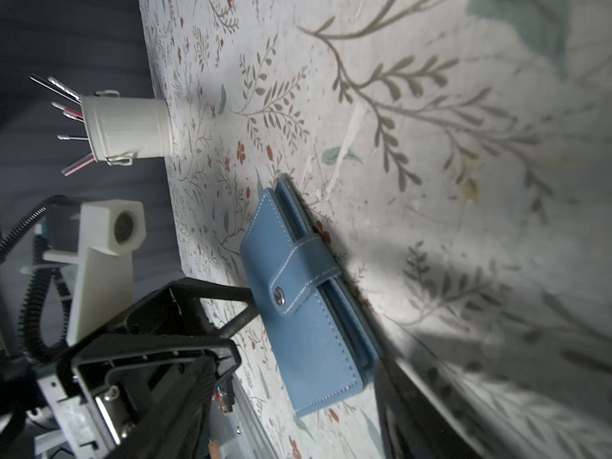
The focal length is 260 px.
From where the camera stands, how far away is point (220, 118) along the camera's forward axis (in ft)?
0.71

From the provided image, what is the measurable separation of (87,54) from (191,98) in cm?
41.5

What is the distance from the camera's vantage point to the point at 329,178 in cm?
11.5

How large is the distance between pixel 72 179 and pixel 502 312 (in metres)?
0.71

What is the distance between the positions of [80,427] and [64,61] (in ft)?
2.09

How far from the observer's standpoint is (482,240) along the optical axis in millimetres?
70

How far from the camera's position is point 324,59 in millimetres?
105

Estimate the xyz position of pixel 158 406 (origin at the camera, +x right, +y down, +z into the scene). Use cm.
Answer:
(-4.1, 4.6, 7.1)

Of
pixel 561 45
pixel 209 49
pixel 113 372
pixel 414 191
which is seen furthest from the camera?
pixel 209 49

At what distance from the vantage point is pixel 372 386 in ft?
0.29

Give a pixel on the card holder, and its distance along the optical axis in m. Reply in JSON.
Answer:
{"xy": [310, 318], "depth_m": 0.123}

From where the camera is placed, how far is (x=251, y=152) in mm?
178

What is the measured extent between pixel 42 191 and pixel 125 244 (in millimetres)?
540

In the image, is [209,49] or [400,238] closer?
[400,238]

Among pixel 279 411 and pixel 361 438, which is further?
pixel 279 411

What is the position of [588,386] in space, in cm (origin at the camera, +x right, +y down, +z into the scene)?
(6.1, 3.1, 5.9)

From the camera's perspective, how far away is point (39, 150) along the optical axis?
1.580ft

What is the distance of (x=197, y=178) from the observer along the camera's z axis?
32.5 centimetres
